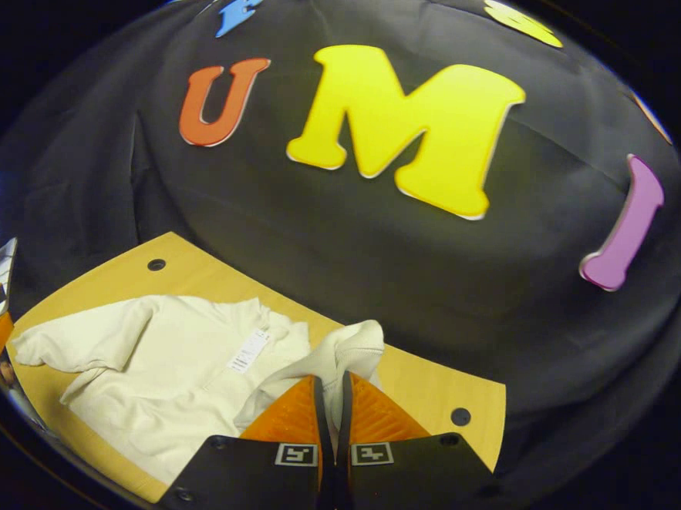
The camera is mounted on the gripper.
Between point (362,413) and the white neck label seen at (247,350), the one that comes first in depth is point (362,413).
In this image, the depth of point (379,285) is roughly 473 millimetres.
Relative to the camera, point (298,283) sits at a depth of 552 millimetres.
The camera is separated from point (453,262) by 396 millimetres.
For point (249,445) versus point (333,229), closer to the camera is point (249,445).
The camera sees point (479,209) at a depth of 343 millimetres.
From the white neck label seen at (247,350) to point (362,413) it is 384 millimetres.
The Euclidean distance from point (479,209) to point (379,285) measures 246 millimetres.
